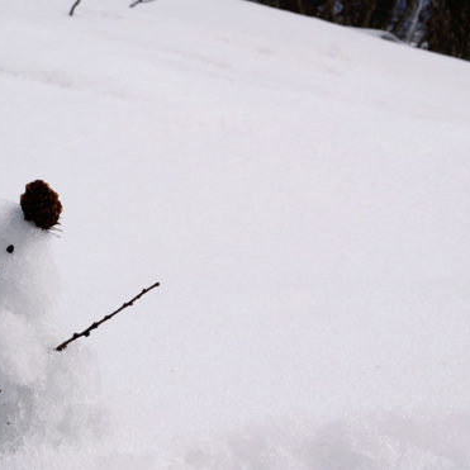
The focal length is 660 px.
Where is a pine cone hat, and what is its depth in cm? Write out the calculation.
Location: (41, 205)
Edges: (32, 181), (50, 228)
Apparent span = √((50 − 32)² + (228 − 181)²) = 50 px
Actual span ≈ 2.6 cm
Distance from the camera = focal length × actual span ÷ apparent span = 660 × 2.6 ÷ 50 = 34.3 cm
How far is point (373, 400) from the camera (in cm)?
47.5
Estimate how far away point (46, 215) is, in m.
0.346
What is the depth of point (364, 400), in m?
0.475
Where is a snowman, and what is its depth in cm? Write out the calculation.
Location: (8, 332)
Edges: (0, 200), (15, 446)
Apparent span = √((15 − 0)² + (446 − 200)²) = 246 px
Actual span ≈ 13.4 cm
Distance from the camera = focal length × actual span ÷ apparent span = 660 × 13.4 ÷ 246 = 36.0 cm
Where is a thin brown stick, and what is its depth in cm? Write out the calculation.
Location: (104, 318)
Edges: (56, 350), (160, 283)
Apparent span = √((160 − 56)² + (350 − 283)²) = 124 px
Actual span ≈ 6.7 cm
Distance from the camera = focal length × actual span ÷ apparent span = 660 × 6.7 ÷ 124 = 35.7 cm
